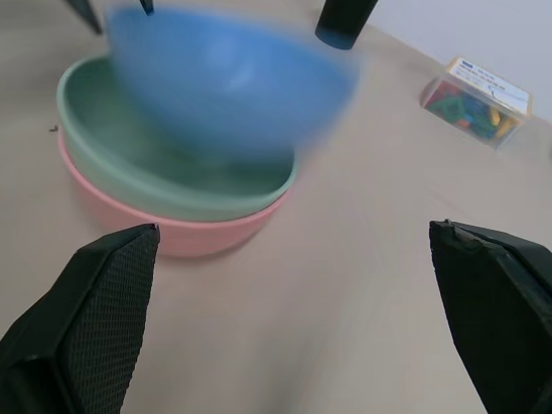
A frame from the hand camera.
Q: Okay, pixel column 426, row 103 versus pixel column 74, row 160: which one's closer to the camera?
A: Pixel column 74, row 160.
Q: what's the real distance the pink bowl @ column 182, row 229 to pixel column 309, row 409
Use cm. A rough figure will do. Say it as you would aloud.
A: Eleven centimetres.
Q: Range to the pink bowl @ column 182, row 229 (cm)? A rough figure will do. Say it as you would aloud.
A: Nineteen centimetres.
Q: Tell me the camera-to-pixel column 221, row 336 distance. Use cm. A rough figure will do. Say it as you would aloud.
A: Twenty-two centimetres.
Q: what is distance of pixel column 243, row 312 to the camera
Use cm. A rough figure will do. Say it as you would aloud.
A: Twenty-three centimetres.
